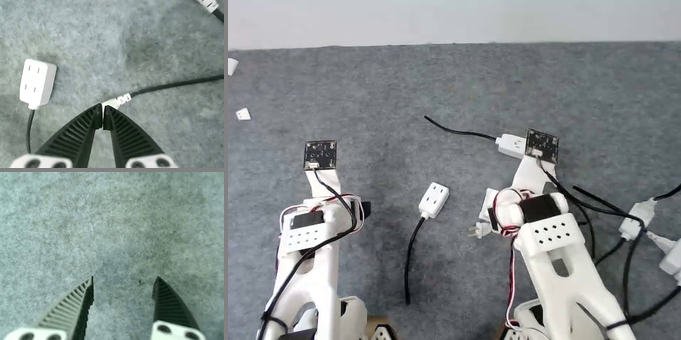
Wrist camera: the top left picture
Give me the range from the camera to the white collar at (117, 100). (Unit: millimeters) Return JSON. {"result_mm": 177}
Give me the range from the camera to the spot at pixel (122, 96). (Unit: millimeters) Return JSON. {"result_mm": 176}
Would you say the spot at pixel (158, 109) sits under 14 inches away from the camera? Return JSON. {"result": true}
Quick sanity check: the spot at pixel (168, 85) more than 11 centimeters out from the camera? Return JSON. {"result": true}
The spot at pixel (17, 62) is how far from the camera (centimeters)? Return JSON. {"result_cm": 19.8}
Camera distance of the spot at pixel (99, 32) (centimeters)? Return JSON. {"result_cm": 17.1}
